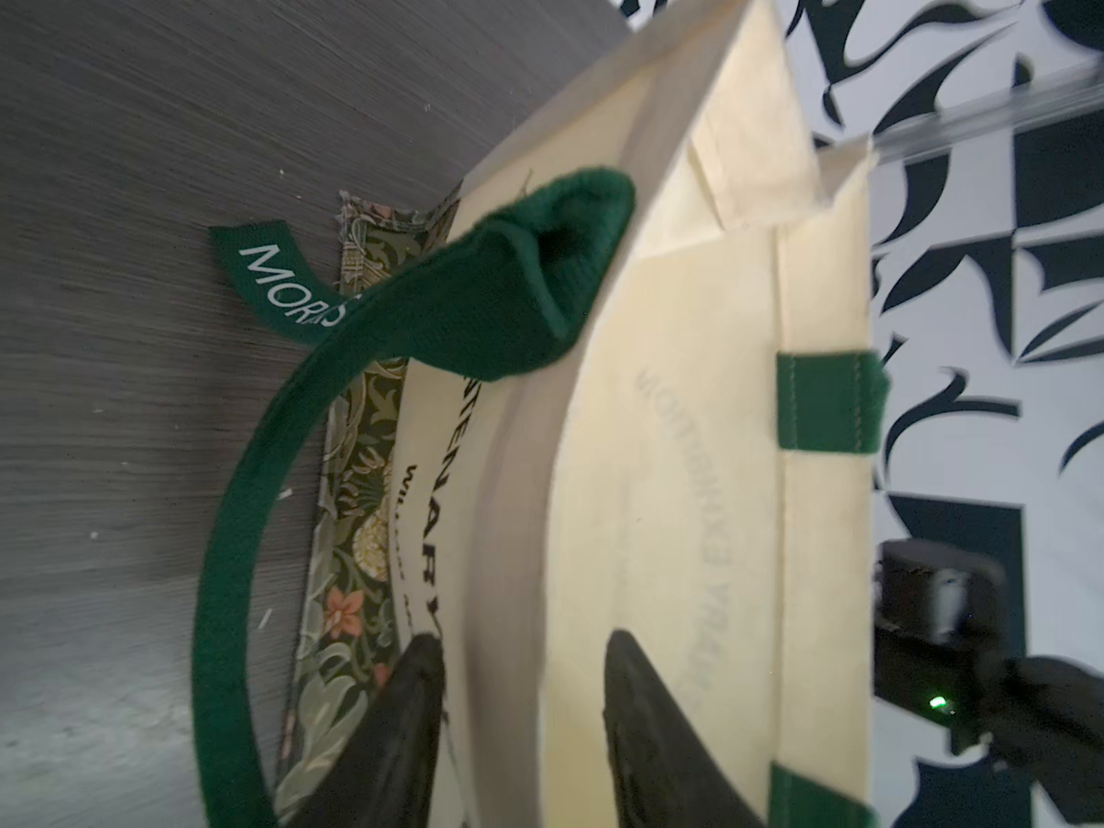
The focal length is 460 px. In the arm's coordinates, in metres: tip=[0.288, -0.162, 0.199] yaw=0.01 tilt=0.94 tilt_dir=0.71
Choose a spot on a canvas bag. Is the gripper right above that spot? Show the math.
Canvas bag: at (606, 498)
Where the gripper would land: (230, 540)
Error right in the image ≈ 0.118 m
Error up in the image ≈ 0.019 m
Image right, in the arm's axes = (cos(yaw), sin(yaw)) = (cos(0.01), sin(0.01)) = (1.000, 0.010)
Image up, in the arm's axes = (-sin(yaw), cos(yaw)) = (-0.010, 1.000)
Move = error right × image right + error up × image up = 0.118 × (1.000, 0.010) + 0.019 × (-0.010, 1.000) = (0.118, 0.020) m
Goal = tip + move = (0.288, -0.162) + (0.118, 0.020) = (0.406, -0.142) m
Distance to move = √(0.118² + 0.020²) = 0.120 m
Lined up (within 0.02 m)? 0.120 ≥ 0.02, so no
